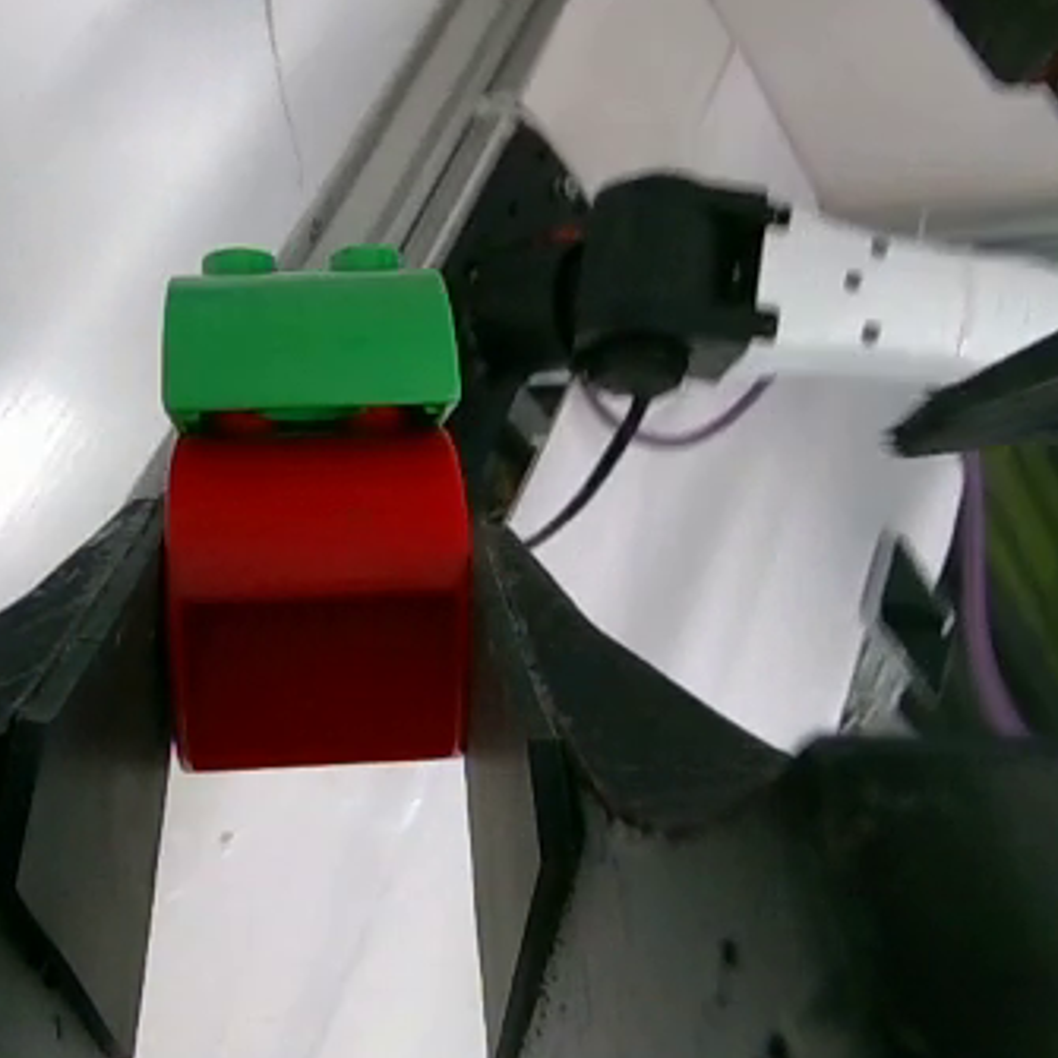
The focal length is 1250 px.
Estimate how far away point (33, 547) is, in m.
0.439
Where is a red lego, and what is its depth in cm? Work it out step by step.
Location: (320, 551)
Edges: (314, 437), (323, 762)
Size in the image = √((323 - 314)² + (762 - 437)²) = 325 px
Actual size ≈ 3.6 cm
Depth = focal length · actual size / size in the image = 1250 · 3.6 / 325 = 13.8 cm
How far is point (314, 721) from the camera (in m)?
0.136
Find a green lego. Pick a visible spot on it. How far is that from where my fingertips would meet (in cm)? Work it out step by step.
Where the fingertips would meet: at (322, 545), depth ≈ 14.9 cm
Green lego: at (304, 348), depth ≈ 13.1 cm
Ahead = object depth - fingertip depth = 13.1 - 14.9 = -1.8 cm
Right of the fingertips ≈ -0.1 cm
Down from the fingertips ≈ -2.3 cm
Distance = √(ahead² + right² + down²) = √((-1.8)² + (-0.1)² + (-2.3)²) = 2.9 cm
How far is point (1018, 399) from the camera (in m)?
0.172
